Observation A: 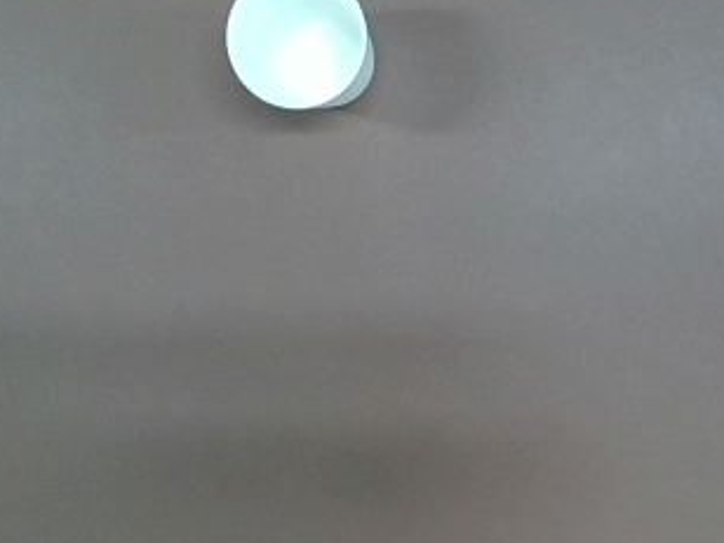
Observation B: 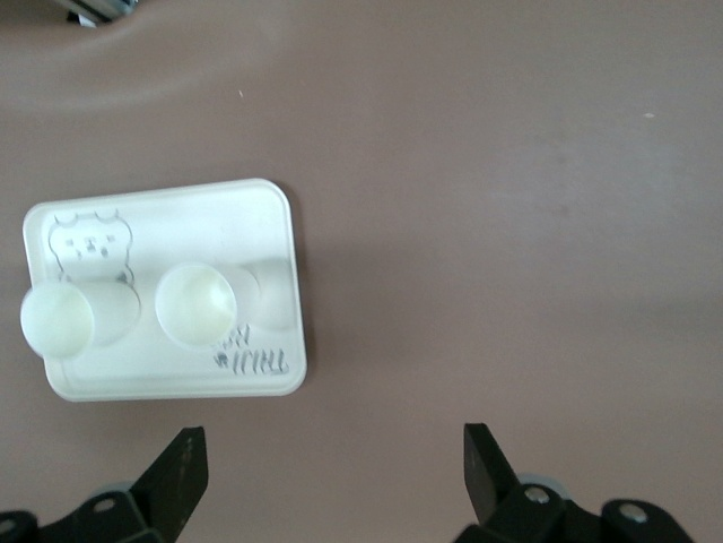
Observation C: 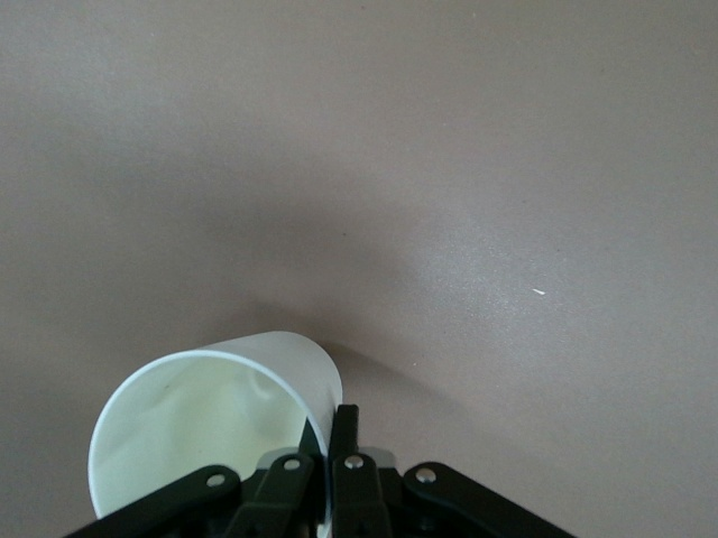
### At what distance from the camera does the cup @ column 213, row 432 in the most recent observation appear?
Approximately 18.6 centimetres.

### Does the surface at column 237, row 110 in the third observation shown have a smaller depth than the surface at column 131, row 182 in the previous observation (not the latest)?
Yes.

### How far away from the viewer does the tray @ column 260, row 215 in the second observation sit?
Approximately 44.5 centimetres.

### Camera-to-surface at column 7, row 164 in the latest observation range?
Approximately 23.2 centimetres.

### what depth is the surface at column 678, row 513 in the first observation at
Approximately 55.4 centimetres.

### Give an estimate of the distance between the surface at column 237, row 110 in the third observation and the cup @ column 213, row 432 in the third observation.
Approximately 15.7 centimetres.

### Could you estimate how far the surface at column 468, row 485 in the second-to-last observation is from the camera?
Approximately 14.3 centimetres.

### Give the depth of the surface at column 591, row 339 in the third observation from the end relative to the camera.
Approximately 55.8 centimetres.

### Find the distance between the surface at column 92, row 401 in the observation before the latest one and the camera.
Approximately 50.3 centimetres.

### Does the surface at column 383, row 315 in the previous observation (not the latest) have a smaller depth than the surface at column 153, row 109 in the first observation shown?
Yes.

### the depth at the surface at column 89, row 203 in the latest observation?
Approximately 23.1 centimetres.

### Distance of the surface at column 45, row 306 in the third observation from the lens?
Approximately 23.5 centimetres.

